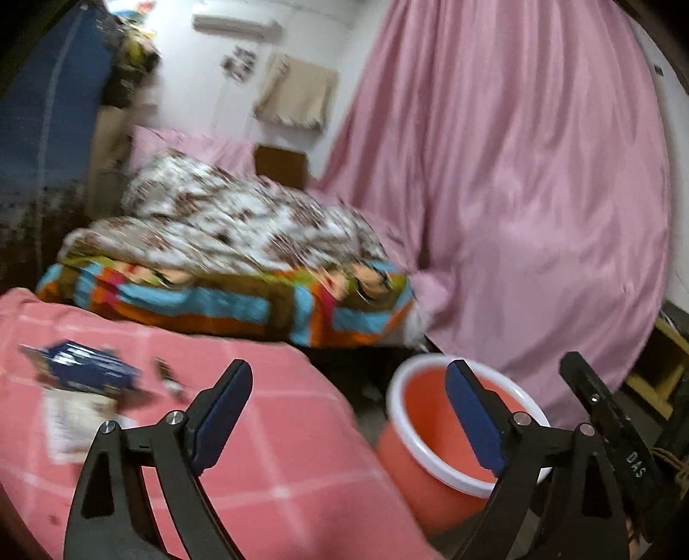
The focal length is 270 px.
**Question:** The point at (280, 452) and pixel (527, 214): which is further from the camera?
**Answer:** Pixel (527, 214)

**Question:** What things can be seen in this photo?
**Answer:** There is a bed with patterned bedding, a pink curtain, a round bin, a pink cloth-covered surface with small items on it, a wall-mounted air conditioner and black gripper fingers.

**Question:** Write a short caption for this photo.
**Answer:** Gripper's view of a bedroom

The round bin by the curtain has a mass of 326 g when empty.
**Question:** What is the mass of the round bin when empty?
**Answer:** The round bin has a mass of 326 g when empty.

**Question:** Pixel (563, 331) and the orange bin at (435, 474): which one is nearer to the camera?
**Answer:** The orange bin at (435, 474)

**Question:** I need to know which of pixel (409, 67) and pixel (161, 402) is farther from the camera.
**Answer:** Pixel (409, 67)

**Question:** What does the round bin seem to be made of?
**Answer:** Plastic

